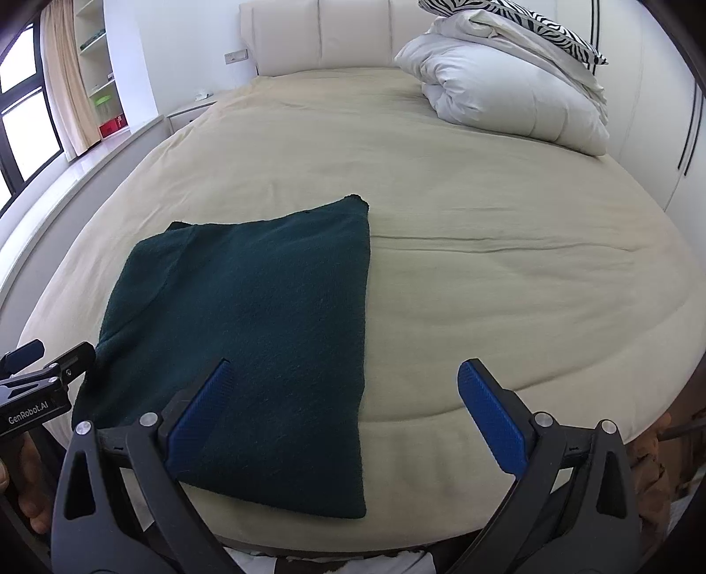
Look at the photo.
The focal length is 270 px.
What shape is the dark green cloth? It is roughly rectangular, with slightly uneven edges.
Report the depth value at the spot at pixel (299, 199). 32.0 cm
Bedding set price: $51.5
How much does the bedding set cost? $51.5
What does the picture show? A gripper with blue pads is held over a bed with a beige cover, where a dark green cloth lies flat and white bedding is piled at the far end.
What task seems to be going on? Folding a cloth
